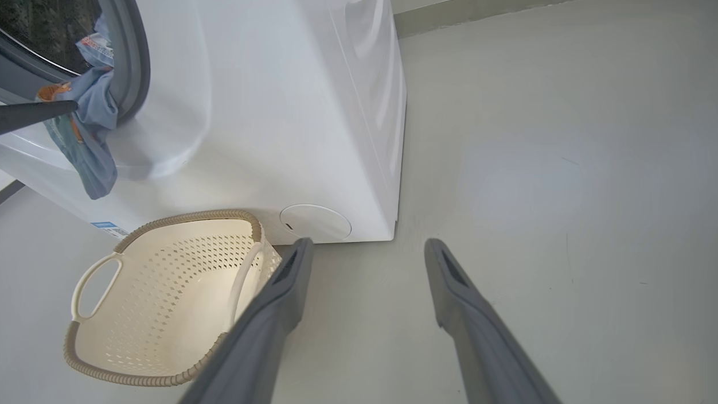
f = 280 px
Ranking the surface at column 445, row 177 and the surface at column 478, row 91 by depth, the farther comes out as the surface at column 478, row 91.
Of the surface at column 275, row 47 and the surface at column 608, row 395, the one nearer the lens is the surface at column 275, row 47.
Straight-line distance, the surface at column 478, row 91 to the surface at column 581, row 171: 273 millimeters.
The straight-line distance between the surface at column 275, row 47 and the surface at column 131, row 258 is 452 millimeters.
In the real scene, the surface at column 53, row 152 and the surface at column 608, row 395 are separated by 740 millimeters, point to point.
